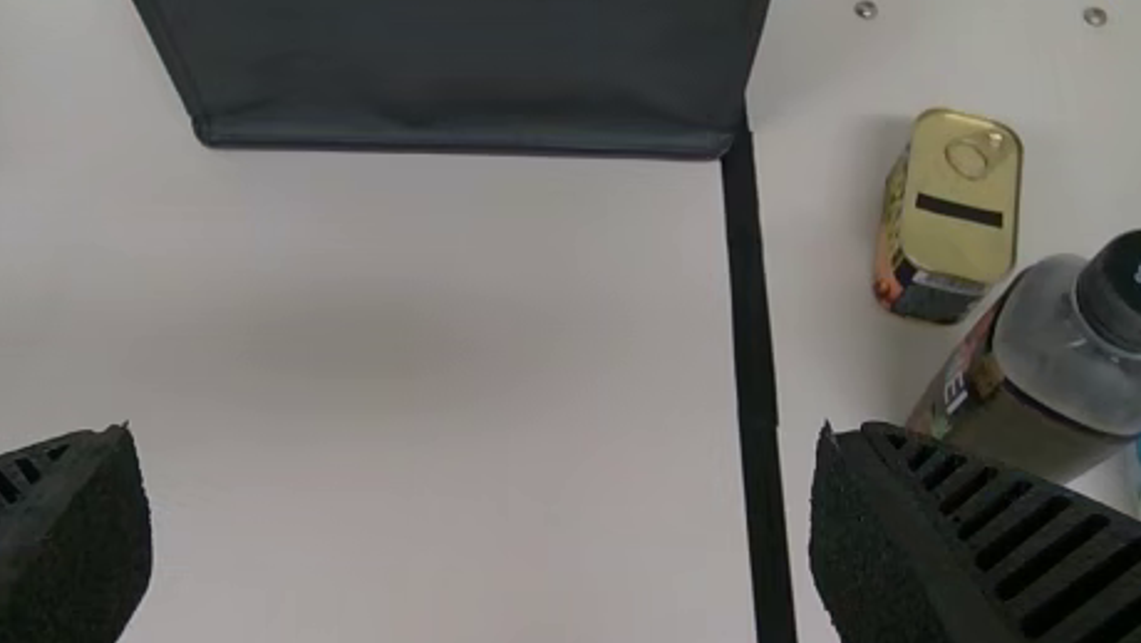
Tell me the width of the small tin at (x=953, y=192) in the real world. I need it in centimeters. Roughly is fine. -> 6 centimeters
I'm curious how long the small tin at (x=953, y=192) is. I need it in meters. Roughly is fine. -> 0.11 meters
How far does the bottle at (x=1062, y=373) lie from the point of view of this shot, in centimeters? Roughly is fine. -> 34 centimeters
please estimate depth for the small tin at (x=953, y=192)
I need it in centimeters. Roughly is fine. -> 47 centimeters
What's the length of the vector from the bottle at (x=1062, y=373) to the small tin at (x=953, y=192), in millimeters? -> 161 millimeters
